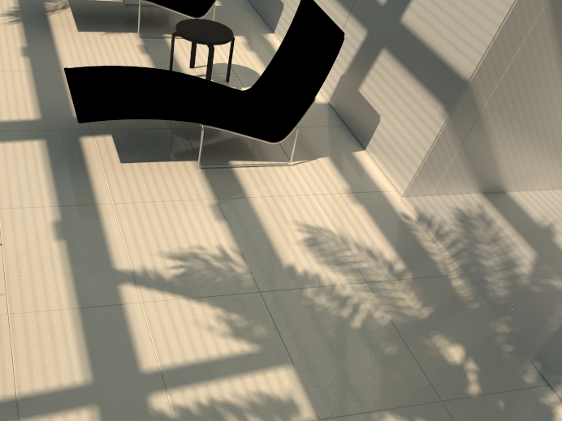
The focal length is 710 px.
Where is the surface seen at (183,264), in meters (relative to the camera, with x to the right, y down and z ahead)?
(-0.68, 0.38, 4.92)

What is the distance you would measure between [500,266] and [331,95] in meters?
2.72

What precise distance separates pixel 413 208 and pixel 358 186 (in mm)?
506

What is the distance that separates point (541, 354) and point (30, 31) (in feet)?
19.7

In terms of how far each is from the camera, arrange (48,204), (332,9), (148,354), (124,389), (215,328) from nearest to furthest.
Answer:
(124,389) → (148,354) → (215,328) → (48,204) → (332,9)

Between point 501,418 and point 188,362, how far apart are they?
6.35 feet

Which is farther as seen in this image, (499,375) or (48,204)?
(48,204)

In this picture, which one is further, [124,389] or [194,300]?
[194,300]

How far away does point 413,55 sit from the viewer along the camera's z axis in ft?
20.9

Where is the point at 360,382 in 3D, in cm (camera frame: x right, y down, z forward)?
(49, 105, 427)

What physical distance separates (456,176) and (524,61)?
1.03 m

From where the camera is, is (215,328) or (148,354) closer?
(148,354)

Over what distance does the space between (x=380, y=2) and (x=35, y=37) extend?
11.5 feet

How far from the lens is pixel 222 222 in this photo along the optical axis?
5.43 m

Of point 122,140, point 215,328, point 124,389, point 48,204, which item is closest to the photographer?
point 124,389

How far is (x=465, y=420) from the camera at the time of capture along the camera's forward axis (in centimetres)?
416

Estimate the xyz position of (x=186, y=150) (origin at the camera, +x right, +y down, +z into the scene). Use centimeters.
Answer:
(-82, -51, 622)

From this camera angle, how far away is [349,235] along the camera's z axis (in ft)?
18.3

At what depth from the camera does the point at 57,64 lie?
716cm

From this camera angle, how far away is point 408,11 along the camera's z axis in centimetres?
654

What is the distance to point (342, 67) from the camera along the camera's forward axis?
7.36 meters

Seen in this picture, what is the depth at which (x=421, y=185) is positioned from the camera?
619 centimetres

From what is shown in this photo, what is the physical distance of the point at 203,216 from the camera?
545 centimetres
